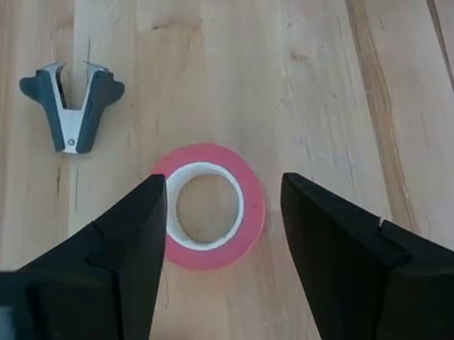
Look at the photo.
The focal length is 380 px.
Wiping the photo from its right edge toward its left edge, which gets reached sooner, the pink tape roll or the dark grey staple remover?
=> The pink tape roll
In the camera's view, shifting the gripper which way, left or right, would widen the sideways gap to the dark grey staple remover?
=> Right
